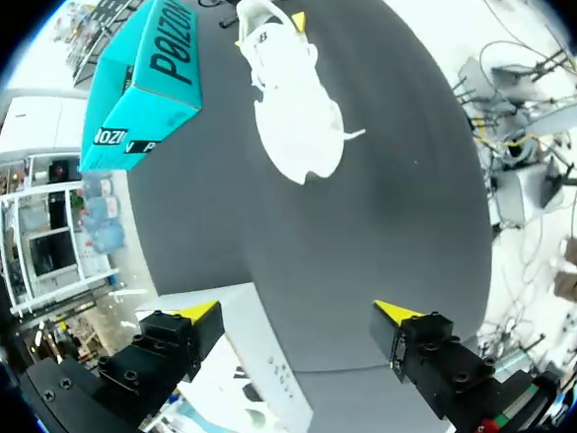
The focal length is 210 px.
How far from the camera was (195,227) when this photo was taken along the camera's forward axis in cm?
35.6

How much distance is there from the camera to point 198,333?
0.256 ft

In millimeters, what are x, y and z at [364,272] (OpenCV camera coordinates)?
(105, 78, 269)

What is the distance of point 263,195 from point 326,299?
181 mm

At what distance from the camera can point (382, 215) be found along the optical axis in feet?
0.835

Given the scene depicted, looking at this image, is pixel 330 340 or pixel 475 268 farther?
pixel 330 340

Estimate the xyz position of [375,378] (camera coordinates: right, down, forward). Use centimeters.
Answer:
(15.7, 29.7, 27.3)

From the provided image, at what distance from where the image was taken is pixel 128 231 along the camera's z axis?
168.4 cm

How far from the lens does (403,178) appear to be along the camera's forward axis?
240 mm

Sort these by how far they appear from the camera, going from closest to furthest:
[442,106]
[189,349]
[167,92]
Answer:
[189,349] → [442,106] → [167,92]

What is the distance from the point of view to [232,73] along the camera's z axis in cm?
30.3

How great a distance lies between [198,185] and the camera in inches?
13.56

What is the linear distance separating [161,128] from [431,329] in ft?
1.497

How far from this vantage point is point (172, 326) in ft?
0.211

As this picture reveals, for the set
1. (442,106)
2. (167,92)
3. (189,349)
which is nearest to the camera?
(189,349)

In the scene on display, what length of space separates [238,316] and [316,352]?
15.9 centimetres

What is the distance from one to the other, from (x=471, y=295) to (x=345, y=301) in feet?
0.700

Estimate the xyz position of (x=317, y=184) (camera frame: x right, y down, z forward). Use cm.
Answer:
(3.8, -4.3, 27.9)

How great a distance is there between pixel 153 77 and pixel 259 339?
0.444 metres

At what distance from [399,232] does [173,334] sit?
270mm

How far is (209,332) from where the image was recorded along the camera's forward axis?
0.090m

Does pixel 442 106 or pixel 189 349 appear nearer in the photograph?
pixel 189 349

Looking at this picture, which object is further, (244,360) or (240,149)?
(240,149)
